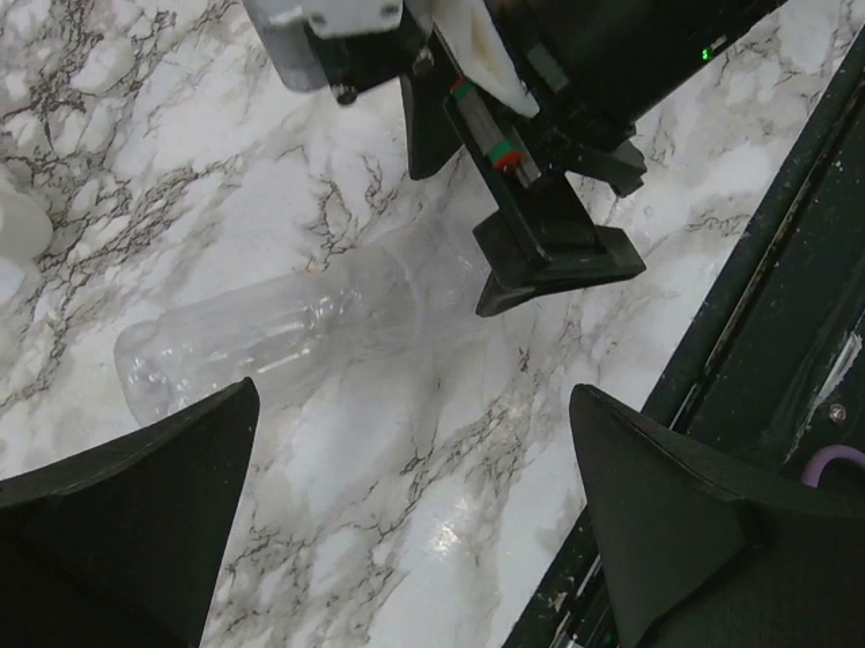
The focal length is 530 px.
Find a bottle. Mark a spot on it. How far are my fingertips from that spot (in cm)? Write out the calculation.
Where the fingertips would meet: at (412, 397), depth ≈ 14.9 cm
Bottle: at (403, 290), depth ≈ 30.5 cm
Forward = object depth − fingertip depth = 30.5 − 14.9 = 15.6 cm
Right of the fingertips ≈ -1.3 cm
Down from the fingertips ≈ -4.2 cm
Distance = √(forward² + right² + down²) = √(15.6² + (-1.3)² + (-4.2)²) = 16.2 cm
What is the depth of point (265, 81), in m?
0.30
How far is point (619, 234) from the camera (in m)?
0.22
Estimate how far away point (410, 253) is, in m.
0.30
